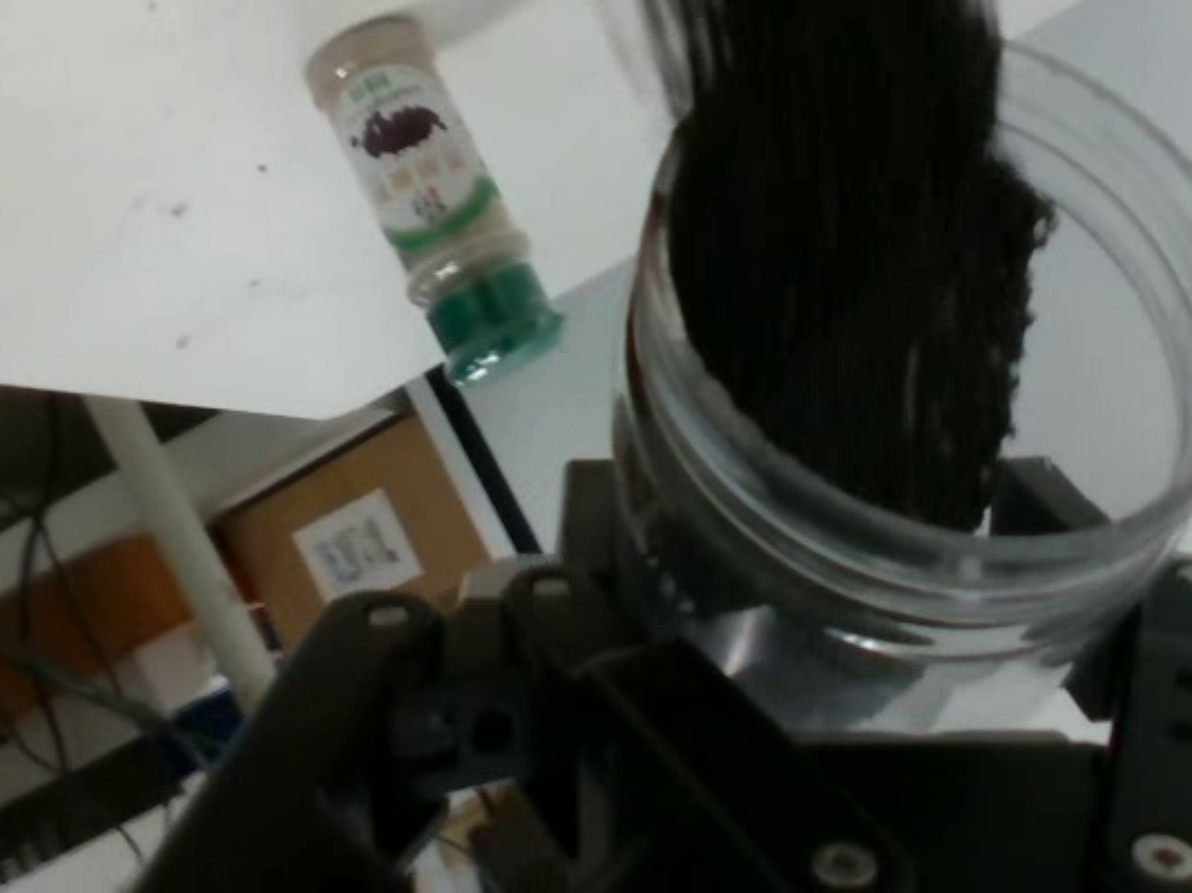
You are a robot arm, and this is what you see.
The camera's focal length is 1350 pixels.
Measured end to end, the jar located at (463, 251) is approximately 11 centimeters.
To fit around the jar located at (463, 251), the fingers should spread 3 centimeters.
